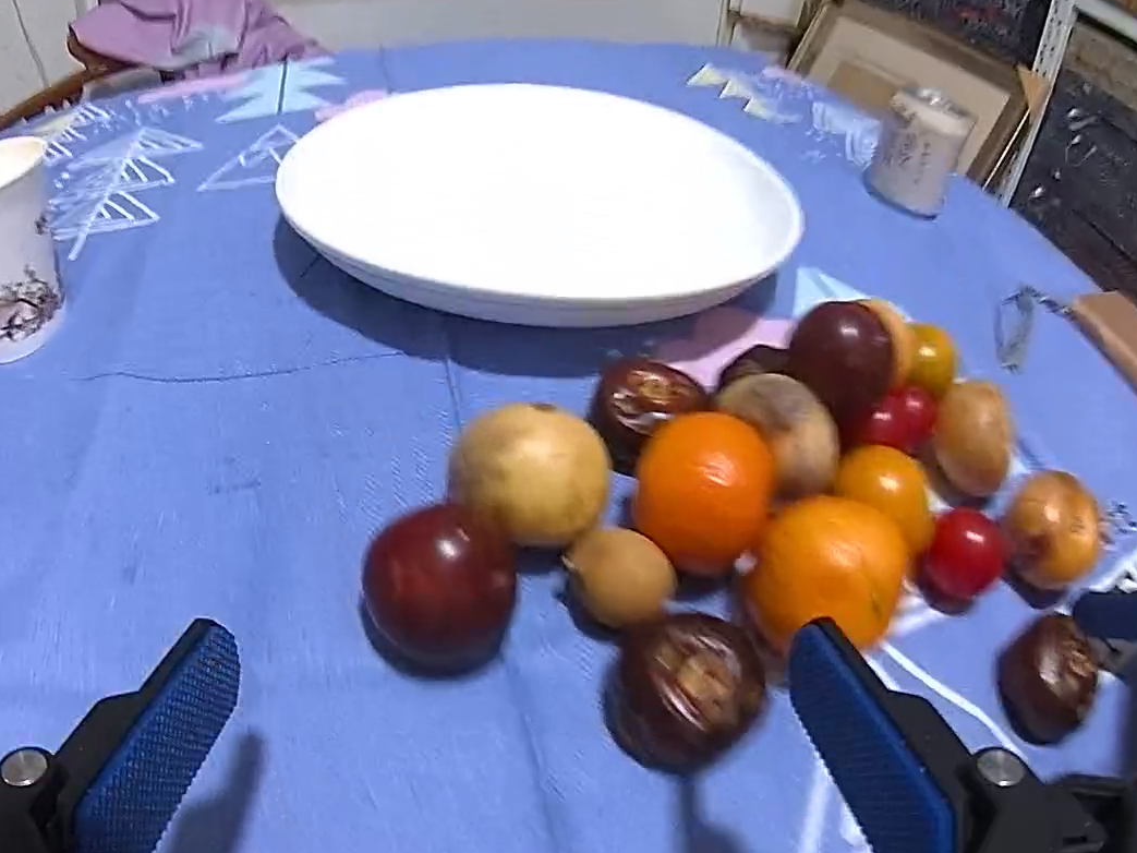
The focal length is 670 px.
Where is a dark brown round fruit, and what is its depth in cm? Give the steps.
Position in the image: (440, 575)
Endpoints: (432, 505), (447, 669)
Size in pixels = √((447 − 432)² + (669 − 505)²) = 165 px
True size ≈ 4.0 cm
Depth = focal length × true size / size in pixels = 670 × 4.0 / 165 = 16.2 cm
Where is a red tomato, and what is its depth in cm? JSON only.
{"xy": [967, 555], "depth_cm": 17.5}
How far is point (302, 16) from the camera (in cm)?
112.0
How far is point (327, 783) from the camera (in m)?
0.140
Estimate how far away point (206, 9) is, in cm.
83.5
